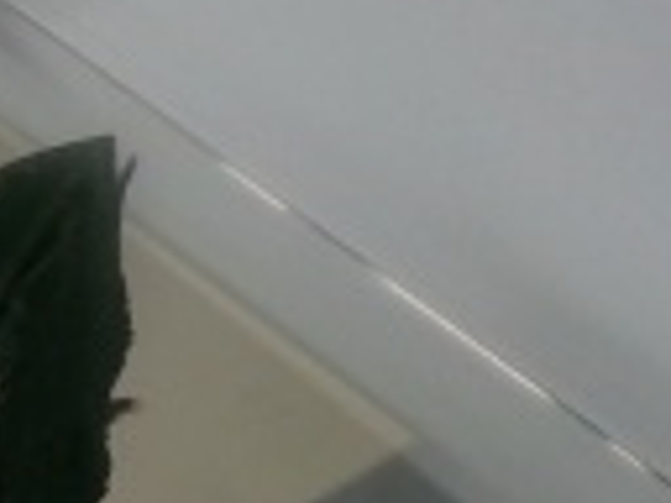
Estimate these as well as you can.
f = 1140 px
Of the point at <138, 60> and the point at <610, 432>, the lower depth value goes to the point at <610, 432>.
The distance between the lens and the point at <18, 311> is 7.3 centimeters.
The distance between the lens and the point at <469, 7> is 34.0 centimeters.
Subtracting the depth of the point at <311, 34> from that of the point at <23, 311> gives -26.7 centimeters.
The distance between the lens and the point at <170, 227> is 30.5 centimeters.
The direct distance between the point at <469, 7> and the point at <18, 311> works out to 28.4 centimeters.
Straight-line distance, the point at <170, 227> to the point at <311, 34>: 7.9 centimeters.
